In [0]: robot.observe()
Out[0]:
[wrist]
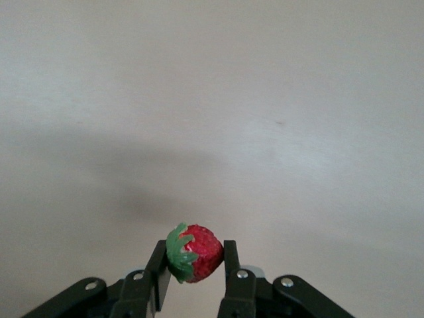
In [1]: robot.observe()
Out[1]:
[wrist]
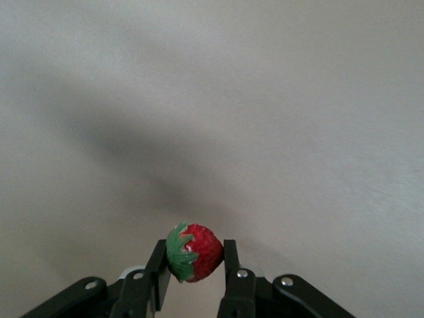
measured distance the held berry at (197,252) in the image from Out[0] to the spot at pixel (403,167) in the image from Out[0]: 299 millimeters
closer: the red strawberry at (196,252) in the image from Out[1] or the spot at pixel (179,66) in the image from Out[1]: The red strawberry at (196,252) in the image from Out[1]
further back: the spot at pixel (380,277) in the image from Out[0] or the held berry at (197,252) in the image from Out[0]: The spot at pixel (380,277) in the image from Out[0]
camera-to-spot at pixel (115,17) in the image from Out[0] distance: 297 millimeters
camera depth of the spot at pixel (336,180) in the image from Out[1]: 218 millimeters
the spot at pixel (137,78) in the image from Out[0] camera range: 301 millimeters
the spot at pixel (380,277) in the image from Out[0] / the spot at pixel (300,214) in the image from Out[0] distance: 131 millimeters
